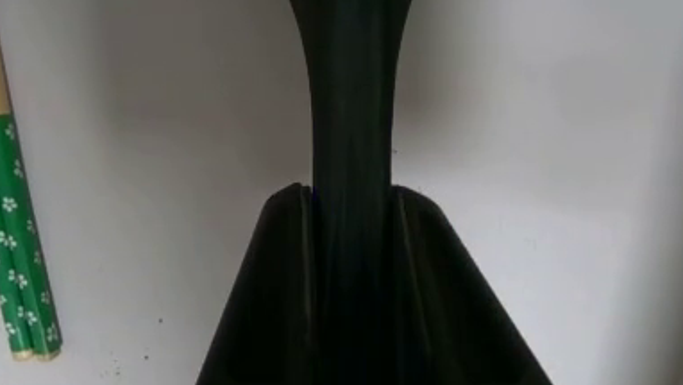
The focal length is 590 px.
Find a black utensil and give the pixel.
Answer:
[351, 97]

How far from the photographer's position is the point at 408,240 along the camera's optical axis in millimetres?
105

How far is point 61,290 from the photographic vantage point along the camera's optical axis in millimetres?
194

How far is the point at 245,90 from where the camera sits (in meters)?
0.174

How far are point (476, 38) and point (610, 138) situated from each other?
5.4cm

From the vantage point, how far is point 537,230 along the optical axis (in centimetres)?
19.6

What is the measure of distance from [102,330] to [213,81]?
9.9 centimetres

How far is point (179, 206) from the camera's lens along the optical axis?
0.186 meters

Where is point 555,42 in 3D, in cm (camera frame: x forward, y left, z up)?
(17.5, -6.2, 4.4)

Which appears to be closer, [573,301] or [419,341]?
[419,341]

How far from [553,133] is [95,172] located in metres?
0.144

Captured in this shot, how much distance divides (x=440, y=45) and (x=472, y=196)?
1.94 inches

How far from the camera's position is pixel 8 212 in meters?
0.178

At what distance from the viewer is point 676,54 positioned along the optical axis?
0.179m

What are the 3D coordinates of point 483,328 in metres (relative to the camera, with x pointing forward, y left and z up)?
(0.091, -0.022, -0.021)

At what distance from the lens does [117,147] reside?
0.586ft
